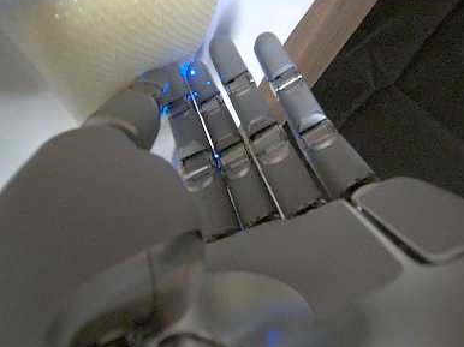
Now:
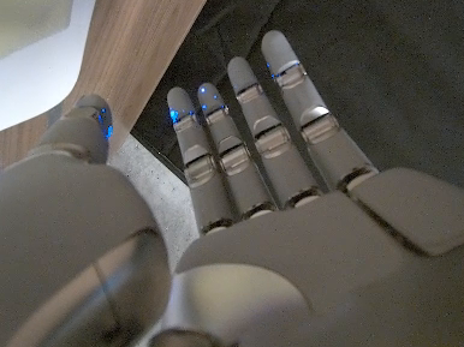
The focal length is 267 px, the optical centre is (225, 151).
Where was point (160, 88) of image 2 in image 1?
hidden
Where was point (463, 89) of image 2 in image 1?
out of view
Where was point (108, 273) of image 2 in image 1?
moved
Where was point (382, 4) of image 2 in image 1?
out of view
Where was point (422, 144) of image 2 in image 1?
out of view
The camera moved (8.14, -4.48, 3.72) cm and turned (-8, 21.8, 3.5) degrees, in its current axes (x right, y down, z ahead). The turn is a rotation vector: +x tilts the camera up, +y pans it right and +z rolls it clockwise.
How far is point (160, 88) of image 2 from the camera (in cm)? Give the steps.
Match in image 1: hidden, so can't triangulate
Estimated depth ≈ 58.3 cm
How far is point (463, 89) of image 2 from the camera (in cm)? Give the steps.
Match in image 1: out of view, so can't triangulate
Estimated depth ≈ 32.9 cm
